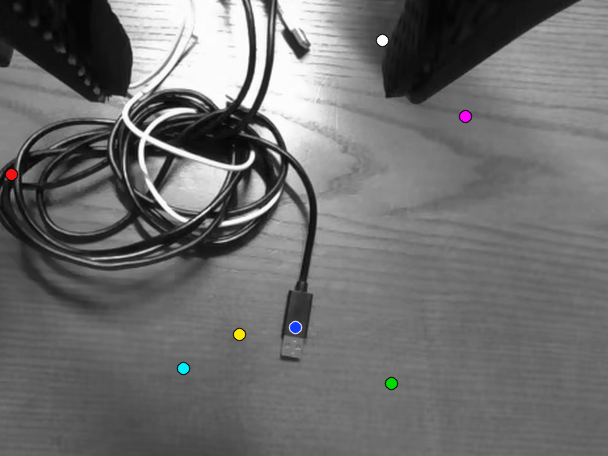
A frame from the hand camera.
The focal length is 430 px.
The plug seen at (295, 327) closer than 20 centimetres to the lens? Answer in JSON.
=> {"answer": false}
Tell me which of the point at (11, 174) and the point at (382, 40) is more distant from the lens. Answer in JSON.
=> {"answer": "point at (382, 40)"}
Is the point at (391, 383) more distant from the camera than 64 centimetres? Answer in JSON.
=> {"answer": false}
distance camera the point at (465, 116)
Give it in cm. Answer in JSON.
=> {"answer_cm": 31.4}
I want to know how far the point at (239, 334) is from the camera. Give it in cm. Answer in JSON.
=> {"answer_cm": 25.8}
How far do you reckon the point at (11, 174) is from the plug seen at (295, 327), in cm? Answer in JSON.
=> {"answer_cm": 19.5}
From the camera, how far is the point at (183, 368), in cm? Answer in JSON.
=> {"answer_cm": 24.9}
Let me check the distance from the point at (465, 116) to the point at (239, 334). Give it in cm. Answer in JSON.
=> {"answer_cm": 21.7}
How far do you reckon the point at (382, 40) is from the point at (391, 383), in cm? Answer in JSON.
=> {"answer_cm": 23.7}
